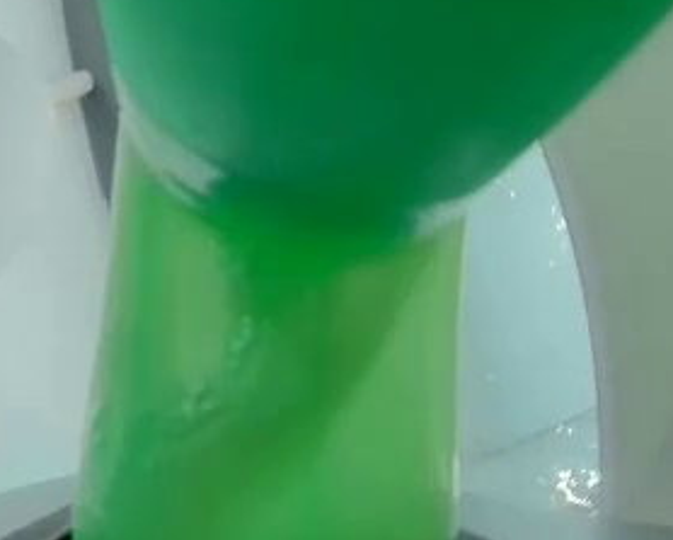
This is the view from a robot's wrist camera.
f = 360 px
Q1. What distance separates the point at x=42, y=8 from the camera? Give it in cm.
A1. 23.6

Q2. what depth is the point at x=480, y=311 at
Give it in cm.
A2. 54.4

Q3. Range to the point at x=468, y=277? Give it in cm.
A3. 54.8

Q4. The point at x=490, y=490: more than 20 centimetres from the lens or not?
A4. yes

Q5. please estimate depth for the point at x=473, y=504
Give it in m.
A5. 0.469

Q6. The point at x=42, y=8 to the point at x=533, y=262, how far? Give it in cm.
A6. 68.7

